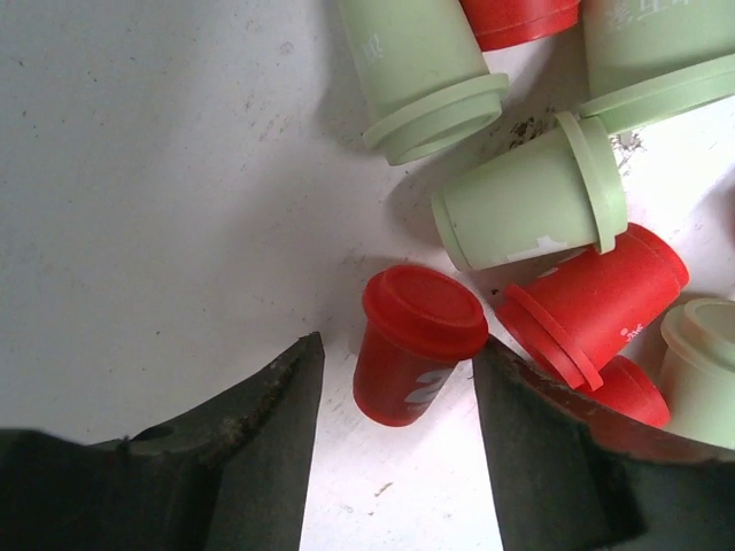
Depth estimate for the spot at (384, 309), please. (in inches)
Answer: About 5 in.
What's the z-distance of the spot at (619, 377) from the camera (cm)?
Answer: The camera is 13 cm from the spot at (619, 377).
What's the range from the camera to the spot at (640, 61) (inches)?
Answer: 4 in from the camera.
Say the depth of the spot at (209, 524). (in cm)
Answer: 7 cm from the camera.
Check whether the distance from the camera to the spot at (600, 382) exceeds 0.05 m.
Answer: Yes.
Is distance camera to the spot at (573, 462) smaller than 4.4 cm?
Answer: No.
